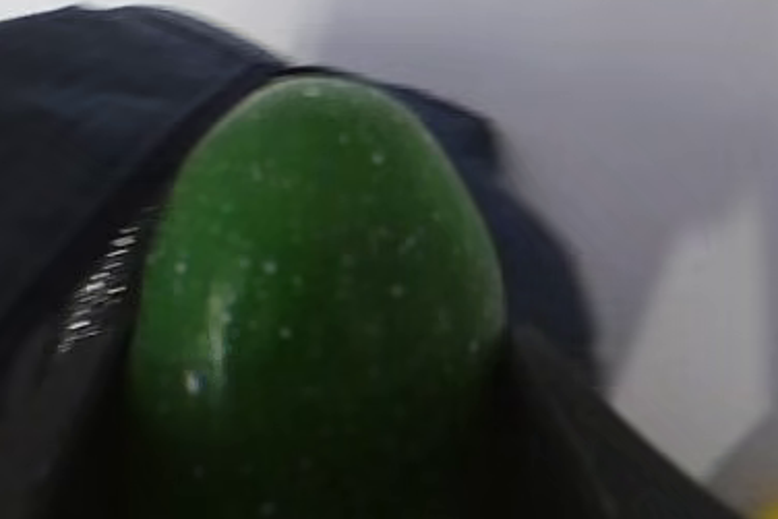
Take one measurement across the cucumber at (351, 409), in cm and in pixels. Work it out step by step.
Actual span ≈ 3.6 cm
Opposite edges: (127, 389), (482, 421)
Span in the image = √((482 - 127)² + (421 - 389)²) = 356 px
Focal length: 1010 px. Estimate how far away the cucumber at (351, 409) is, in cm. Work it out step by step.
Depth = focal length · actual span / span in the image = 1010 · 3.6 / 356 = 10.2 cm
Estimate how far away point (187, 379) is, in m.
0.097
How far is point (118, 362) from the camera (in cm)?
10.6
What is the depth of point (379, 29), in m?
0.362
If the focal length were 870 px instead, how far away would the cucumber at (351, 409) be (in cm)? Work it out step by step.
Depth = focal length · actual span / span in the image = 870 · 3.6 / 356 = 8.8 cm
